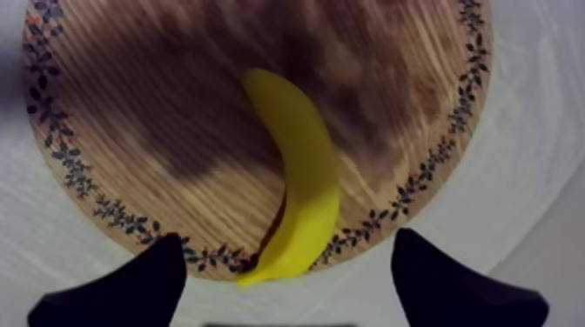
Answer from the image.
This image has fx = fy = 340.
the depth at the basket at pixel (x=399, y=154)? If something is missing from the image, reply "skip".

skip

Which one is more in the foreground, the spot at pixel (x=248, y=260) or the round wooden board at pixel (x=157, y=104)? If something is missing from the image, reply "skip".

When the spot at pixel (x=248, y=260) and the round wooden board at pixel (x=157, y=104) are compared by distance to the camera, the closer is the round wooden board at pixel (x=157, y=104).

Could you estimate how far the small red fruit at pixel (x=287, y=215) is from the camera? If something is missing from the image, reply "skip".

skip

